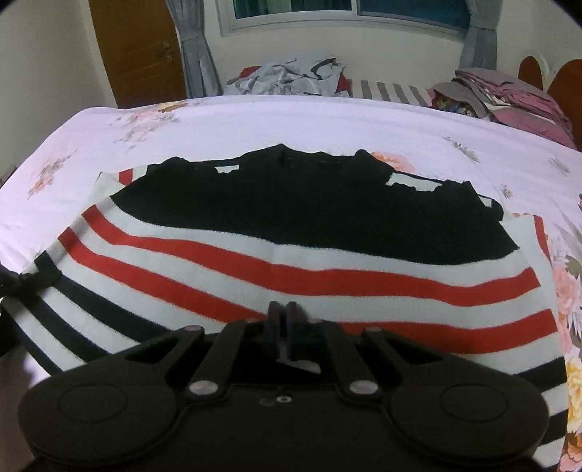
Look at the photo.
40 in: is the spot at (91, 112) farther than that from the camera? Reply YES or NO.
NO
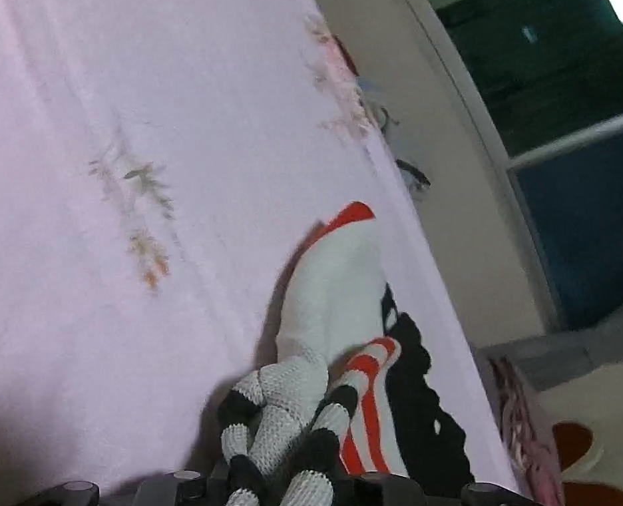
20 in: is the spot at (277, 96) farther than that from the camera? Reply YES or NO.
NO
